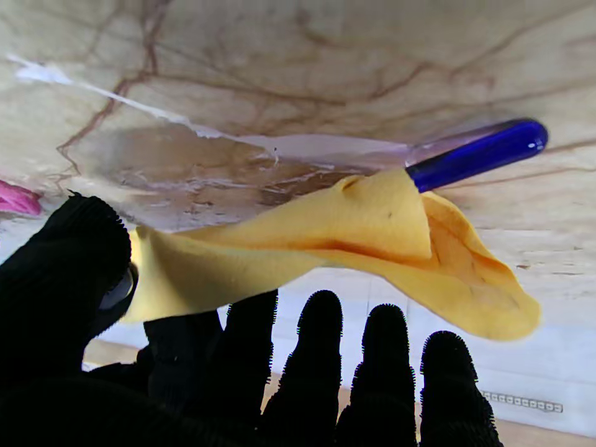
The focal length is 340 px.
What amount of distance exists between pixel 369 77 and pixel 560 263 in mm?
131

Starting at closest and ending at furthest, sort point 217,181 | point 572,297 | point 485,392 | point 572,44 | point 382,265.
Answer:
1. point 572,44
2. point 382,265
3. point 217,181
4. point 572,297
5. point 485,392

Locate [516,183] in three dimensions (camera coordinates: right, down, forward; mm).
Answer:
(51, -9, 79)

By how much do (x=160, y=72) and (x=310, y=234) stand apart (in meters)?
0.047

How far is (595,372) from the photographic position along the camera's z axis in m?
0.330

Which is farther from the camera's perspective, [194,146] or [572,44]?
[194,146]

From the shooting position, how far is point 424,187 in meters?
0.078

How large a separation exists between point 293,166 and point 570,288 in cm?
18.2

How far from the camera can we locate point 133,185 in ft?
0.396

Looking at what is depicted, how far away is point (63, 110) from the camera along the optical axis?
3.04 inches

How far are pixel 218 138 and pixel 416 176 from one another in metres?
0.046

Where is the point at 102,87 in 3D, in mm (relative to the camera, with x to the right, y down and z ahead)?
(-38, -26, 66)

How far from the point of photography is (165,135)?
8.1 cm

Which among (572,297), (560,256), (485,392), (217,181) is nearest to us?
(217,181)

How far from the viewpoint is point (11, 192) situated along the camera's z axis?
14.4 centimetres

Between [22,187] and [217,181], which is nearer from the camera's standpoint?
[217,181]

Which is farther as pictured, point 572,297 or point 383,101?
point 572,297

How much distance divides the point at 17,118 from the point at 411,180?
9.7 cm

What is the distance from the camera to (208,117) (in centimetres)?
7.1

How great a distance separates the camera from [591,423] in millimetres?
316

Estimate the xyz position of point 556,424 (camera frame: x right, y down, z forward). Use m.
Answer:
(0.256, 0.199, 0.326)

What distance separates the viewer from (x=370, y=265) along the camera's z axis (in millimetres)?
82
